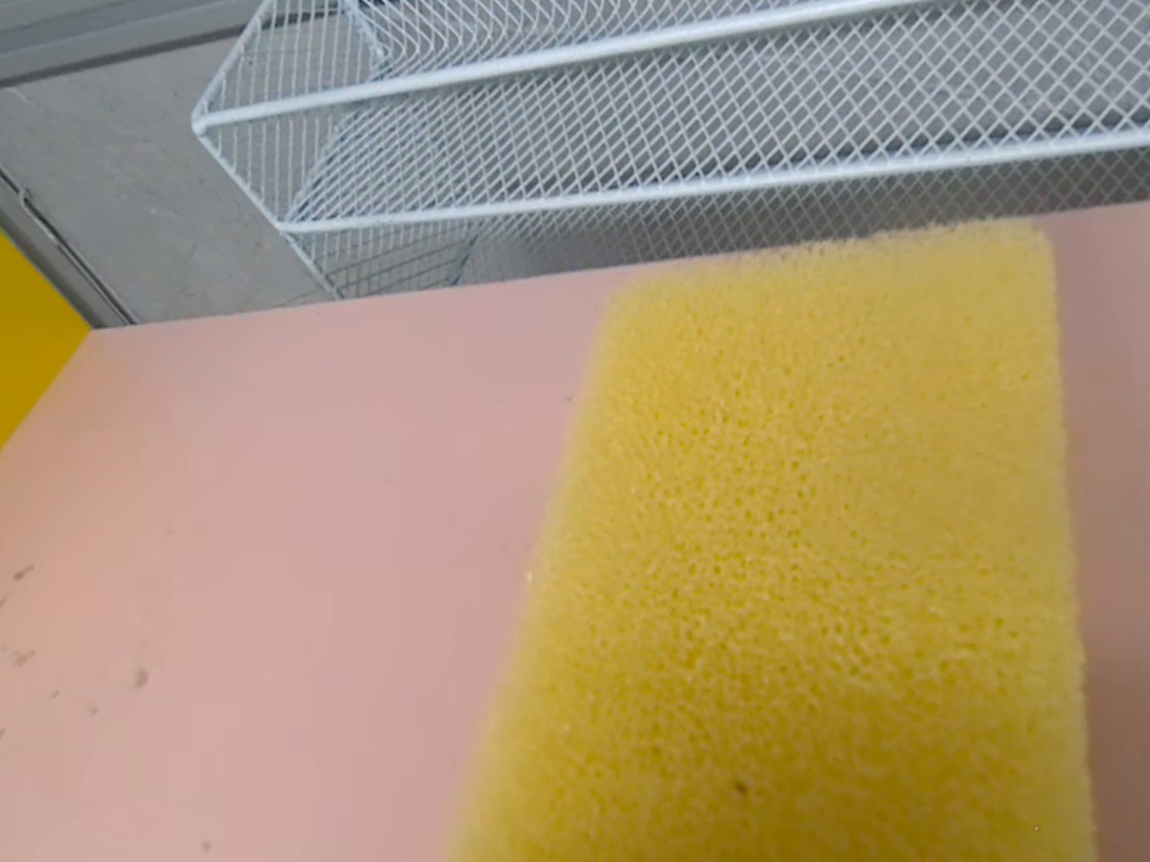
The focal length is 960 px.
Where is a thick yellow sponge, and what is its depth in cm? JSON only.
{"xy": [793, 665], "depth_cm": 10.8}
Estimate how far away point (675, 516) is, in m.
0.125
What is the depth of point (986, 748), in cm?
9.7
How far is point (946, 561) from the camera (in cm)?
11.0
